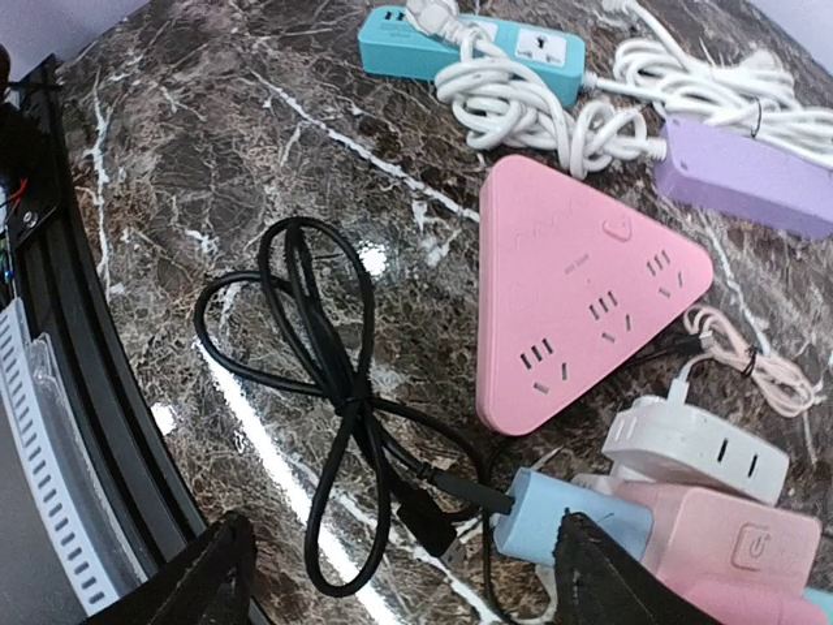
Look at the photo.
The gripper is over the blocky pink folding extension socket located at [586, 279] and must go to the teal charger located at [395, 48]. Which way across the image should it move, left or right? left
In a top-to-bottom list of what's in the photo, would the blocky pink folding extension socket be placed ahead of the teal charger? no
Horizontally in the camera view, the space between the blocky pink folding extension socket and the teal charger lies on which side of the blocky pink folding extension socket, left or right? left
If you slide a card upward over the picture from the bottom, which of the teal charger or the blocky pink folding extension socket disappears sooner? the blocky pink folding extension socket
